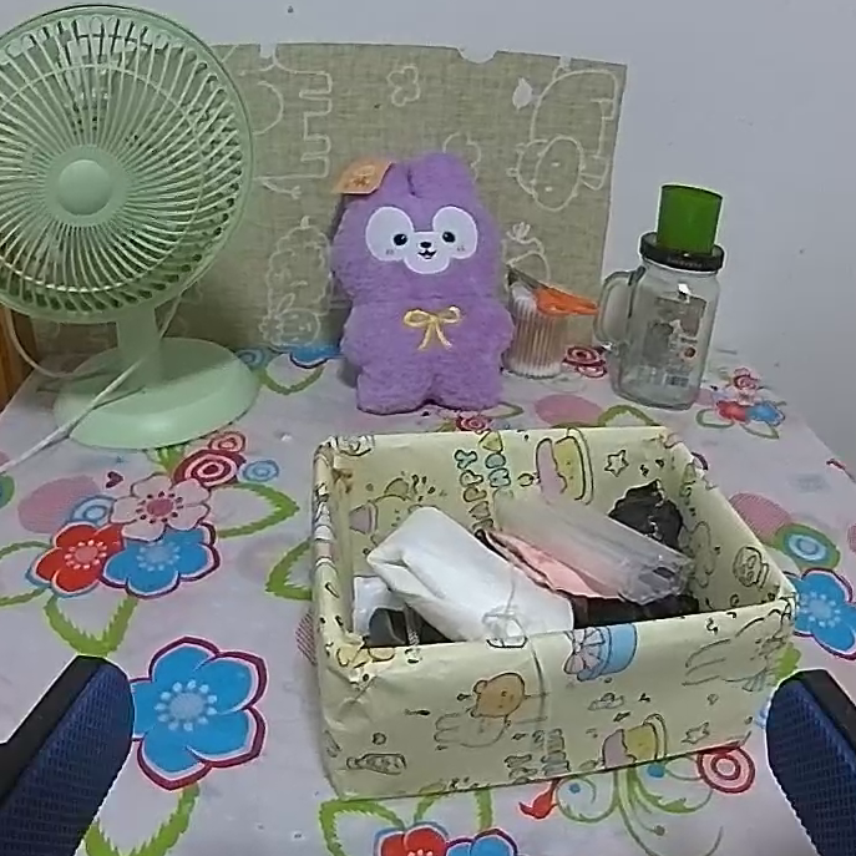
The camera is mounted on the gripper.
To put the green desk fan at the image centre by turning the camera, should the camera turn left or right?
1) right 2) left
2
From the camera's view, which of left or right makes the statement 'the green lid lies to the ___ of the purple plush bunny' true?
1) left 2) right
2
If the purple plush bunny were pushed toward the right edge of the photo, would it get horizontally farther from the green lid?
1) yes 2) no
2
To tow the green desk fan toward the nearer side edge of the picture, do you pull it left?
1) no 2) yes
2
